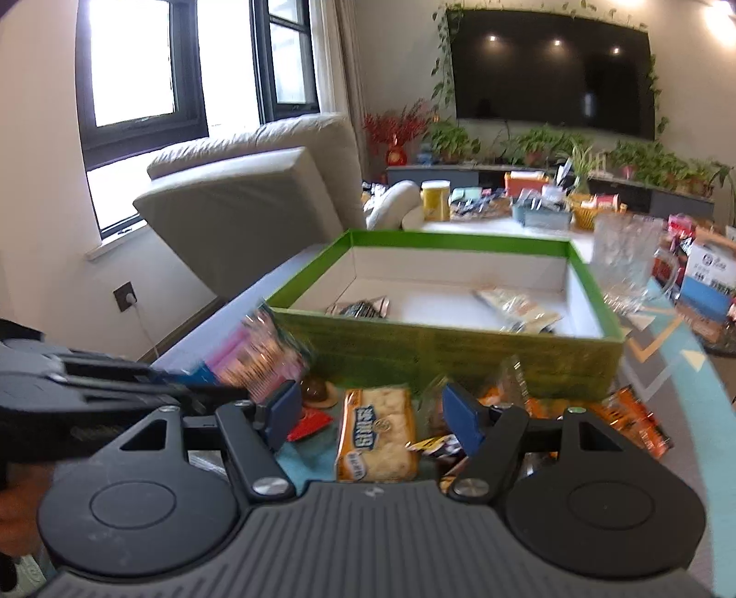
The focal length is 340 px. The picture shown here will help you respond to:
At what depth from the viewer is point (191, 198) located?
67.6cm

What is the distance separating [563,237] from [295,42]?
2268 millimetres

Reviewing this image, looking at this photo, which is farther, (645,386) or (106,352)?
(106,352)

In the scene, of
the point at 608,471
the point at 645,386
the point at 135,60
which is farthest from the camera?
the point at 135,60

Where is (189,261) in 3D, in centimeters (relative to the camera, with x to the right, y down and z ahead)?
(-55.2, -13.4, 93.1)

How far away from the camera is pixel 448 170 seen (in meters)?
2.252

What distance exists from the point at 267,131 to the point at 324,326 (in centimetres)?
60.3

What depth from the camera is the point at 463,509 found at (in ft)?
0.162

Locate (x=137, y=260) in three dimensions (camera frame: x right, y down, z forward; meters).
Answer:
(-0.872, -0.170, 1.053)

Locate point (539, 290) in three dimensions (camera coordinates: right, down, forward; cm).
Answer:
(20.5, -1.9, 38.1)

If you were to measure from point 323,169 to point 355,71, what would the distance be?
2.071 metres

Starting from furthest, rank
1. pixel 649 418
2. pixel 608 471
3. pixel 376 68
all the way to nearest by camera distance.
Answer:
pixel 376 68
pixel 649 418
pixel 608 471

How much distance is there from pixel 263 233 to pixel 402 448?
66.3 cm

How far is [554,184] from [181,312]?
1581 mm

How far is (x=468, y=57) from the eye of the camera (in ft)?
6.307

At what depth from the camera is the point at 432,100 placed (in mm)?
2204

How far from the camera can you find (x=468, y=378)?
227mm

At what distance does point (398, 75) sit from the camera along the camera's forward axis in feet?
7.144

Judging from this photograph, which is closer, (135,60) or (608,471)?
(608,471)

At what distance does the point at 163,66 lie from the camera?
1033 mm

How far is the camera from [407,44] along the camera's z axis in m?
2.022

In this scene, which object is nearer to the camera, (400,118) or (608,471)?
(608,471)

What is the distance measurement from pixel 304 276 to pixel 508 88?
2466 mm
